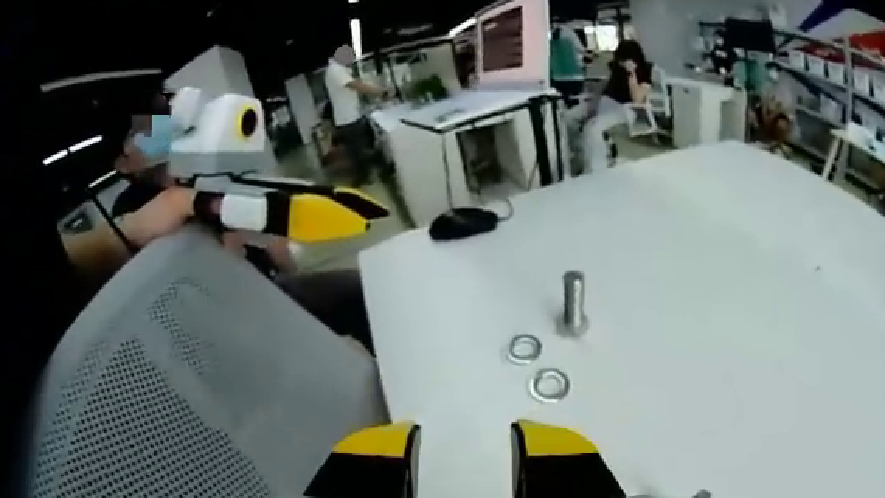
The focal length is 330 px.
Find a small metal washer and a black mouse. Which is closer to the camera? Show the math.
Small metal washer: at (548, 376), depth ≈ 28.1 cm
Black mouse: at (458, 224), depth ≈ 51.3 cm
Depths: 28.1 < 51.3
Closer: small metal washer
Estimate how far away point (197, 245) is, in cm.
19.5
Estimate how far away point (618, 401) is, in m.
0.239
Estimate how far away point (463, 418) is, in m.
0.266
